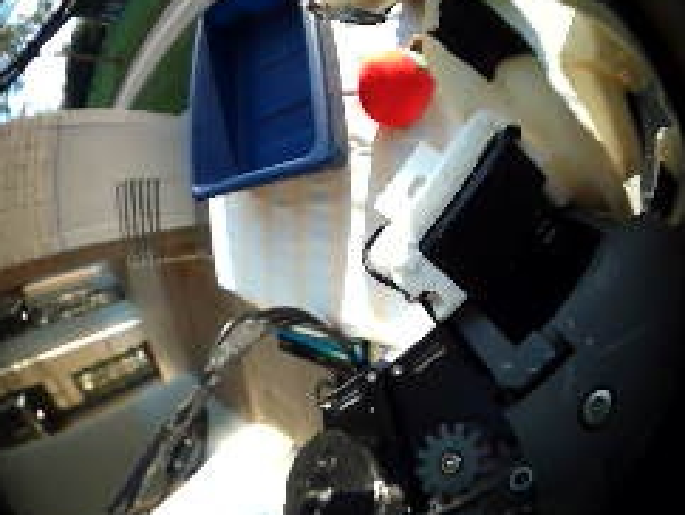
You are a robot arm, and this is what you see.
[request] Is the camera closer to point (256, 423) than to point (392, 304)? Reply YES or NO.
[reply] NO
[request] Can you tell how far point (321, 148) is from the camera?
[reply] ~16.9 cm
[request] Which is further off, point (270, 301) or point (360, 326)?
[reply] point (270, 301)
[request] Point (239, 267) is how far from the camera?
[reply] ~39.9 cm
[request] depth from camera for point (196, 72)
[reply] ~22.4 cm
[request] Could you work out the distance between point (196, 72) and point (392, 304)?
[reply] ~47.5 cm
